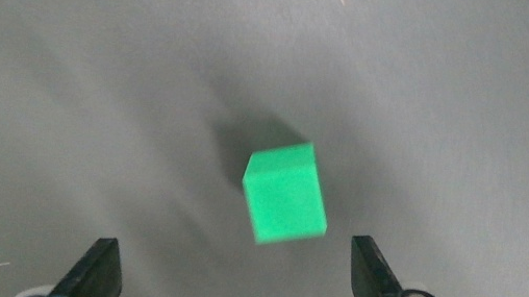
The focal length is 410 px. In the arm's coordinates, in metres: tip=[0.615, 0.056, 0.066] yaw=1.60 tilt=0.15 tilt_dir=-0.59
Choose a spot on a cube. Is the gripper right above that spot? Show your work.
Cube: at (285, 193)
Where the gripper would land: (246, 227)
Gap right in the picture: about 0.020 m
Gap up in the picture: about 0.017 m
Picture right, in the arm's axes = (cos(yaw), sin(yaw)) = (cos(1.60), sin(1.60)) = (-0.029, 1.000)
Picture up, in the arm's axes = (-sin(yaw), cos(yaw)) = (-1.000, -0.029)
Move = gap right * picture right + gap up * picture up = 0.020 * (-0.029, 1.000) + 0.017 * (-1.000, -0.029) = (-0.018, 0.020) m
Goal = tip + move = (0.615, 0.056) + (-0.018, 0.020) = (0.597, 0.076) m
Distance to move = sqrt((-0.018)^2 + 0.020^2) = 0.027 m
Lined up (within 0.02 m)? 0.027 >= 0.02, so no
